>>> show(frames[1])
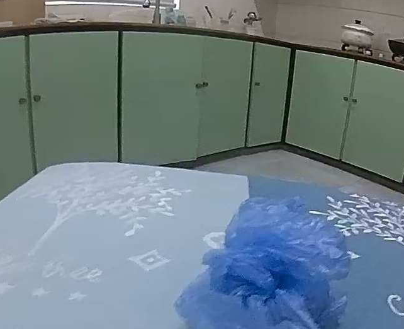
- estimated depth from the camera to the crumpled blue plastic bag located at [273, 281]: 19.0 cm
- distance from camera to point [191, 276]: 26.2 cm
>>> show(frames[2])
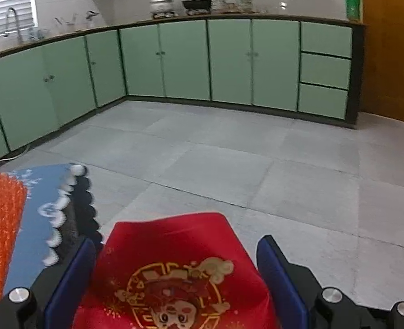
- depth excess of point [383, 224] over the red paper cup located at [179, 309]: 88.2 cm
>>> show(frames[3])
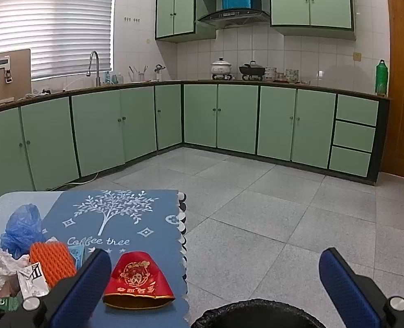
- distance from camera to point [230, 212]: 150.7 cm
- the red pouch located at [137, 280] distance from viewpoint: 31.5 cm
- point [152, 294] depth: 28.9 cm
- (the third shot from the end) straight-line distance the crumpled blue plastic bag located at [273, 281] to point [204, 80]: 193.8 cm
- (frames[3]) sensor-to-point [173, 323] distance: 27.1 cm
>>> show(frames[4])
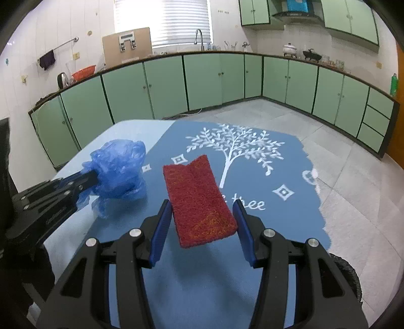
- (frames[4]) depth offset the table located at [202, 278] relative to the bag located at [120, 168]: -3.3 cm
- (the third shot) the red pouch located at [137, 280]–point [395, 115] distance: 264.5 cm
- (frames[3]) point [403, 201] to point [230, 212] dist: 140.8 cm
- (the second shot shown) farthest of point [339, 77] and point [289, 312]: point [339, 77]
